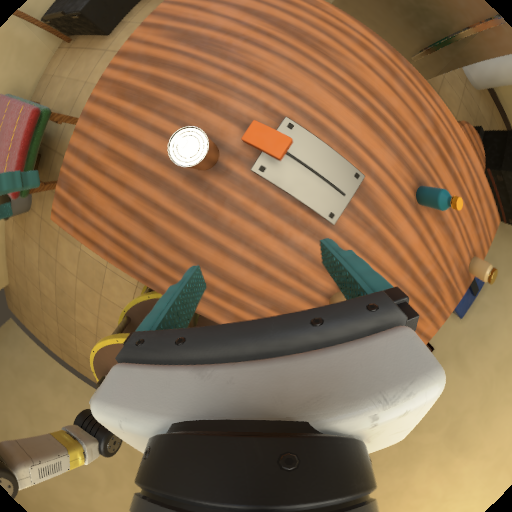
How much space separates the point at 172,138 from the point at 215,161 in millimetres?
118

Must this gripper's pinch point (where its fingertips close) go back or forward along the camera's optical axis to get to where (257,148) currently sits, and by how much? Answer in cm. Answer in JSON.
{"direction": "forward", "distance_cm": 18.3}

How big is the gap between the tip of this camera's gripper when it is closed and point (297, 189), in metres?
0.278

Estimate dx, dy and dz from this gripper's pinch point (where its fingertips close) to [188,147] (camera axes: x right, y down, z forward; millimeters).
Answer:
(-109, -176, 94)

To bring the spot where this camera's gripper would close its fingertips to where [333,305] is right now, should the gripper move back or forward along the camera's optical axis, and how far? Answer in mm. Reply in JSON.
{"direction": "back", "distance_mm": 115}

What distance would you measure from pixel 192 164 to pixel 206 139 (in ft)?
0.147

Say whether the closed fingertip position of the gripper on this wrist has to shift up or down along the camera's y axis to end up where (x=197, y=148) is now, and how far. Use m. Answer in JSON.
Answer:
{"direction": "up", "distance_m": 0.173}

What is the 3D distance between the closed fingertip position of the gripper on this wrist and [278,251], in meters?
0.287

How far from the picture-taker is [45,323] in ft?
4.980

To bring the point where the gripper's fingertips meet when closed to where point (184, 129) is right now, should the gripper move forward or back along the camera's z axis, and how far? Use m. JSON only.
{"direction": "forward", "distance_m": 0.082}

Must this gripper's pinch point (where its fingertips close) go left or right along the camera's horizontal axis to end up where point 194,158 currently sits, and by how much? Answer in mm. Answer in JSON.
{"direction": "left", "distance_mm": 99}

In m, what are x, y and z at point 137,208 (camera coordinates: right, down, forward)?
(-0.275, -0.110, 0.418)

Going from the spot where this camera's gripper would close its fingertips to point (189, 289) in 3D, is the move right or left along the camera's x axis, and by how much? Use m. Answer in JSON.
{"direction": "left", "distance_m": 0.056}

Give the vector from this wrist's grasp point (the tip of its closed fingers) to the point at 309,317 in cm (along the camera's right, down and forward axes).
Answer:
(1.4, 1.4, -11.7)

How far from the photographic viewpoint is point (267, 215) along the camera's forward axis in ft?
1.439

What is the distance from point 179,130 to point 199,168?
0.089 m

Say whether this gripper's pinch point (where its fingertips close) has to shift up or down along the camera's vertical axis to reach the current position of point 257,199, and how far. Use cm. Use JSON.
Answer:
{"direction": "up", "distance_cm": 12.7}

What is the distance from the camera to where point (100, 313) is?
1.443 m

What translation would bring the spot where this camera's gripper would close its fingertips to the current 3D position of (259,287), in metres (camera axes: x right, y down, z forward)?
(0.004, 0.069, 0.314)

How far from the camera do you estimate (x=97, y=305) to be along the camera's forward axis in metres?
1.413
